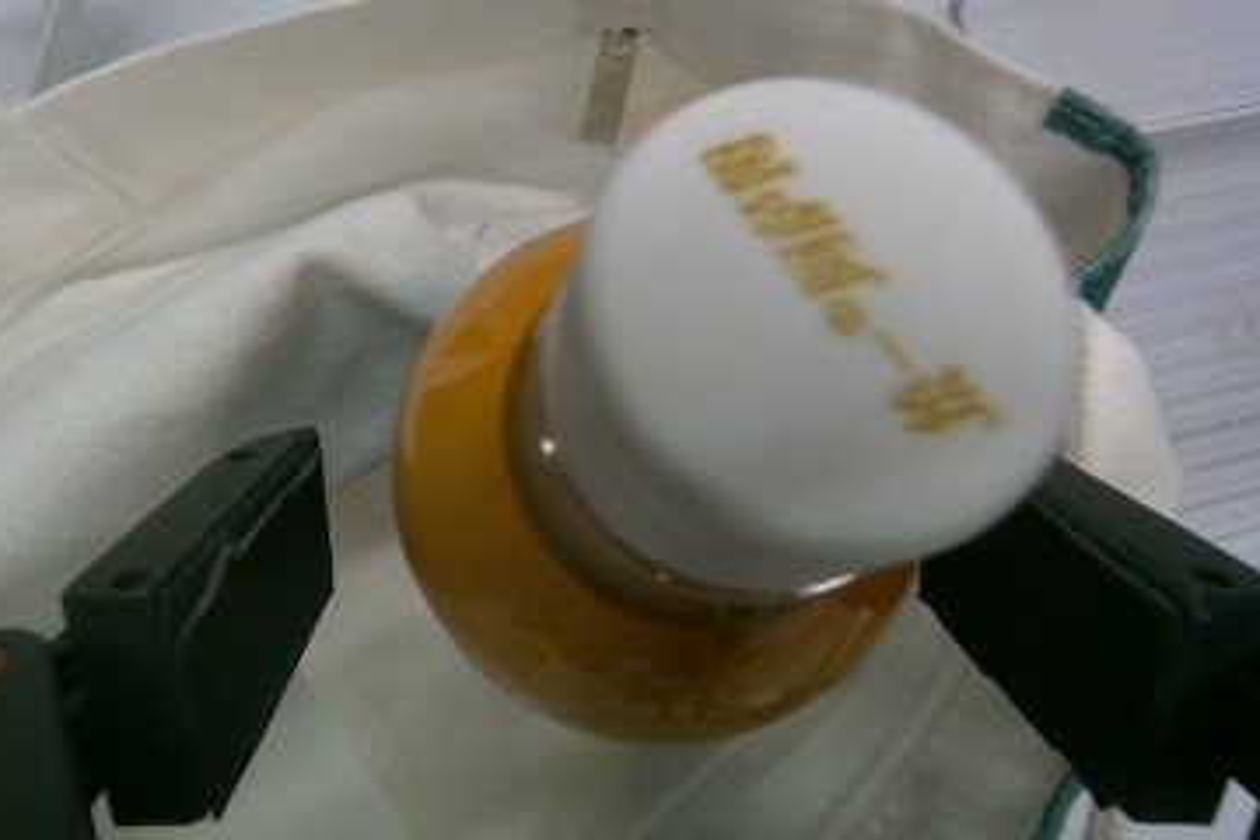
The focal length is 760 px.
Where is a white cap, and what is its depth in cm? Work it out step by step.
Pixel: (806, 351)
Opposite edges: (585, 242), (1053, 455)
Span in the image = √((1053 − 585)² + (455 − 242)²) = 514 px
Physical span ≈ 2.8 cm
Depth = focal length × physical span / span in the image = 760 × 2.8 / 514 = 4.1 cm
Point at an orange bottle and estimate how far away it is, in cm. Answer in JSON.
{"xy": [740, 393], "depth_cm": 4.1}
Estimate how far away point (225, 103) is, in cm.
14.1
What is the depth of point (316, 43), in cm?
13.3
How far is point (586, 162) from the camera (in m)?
0.175
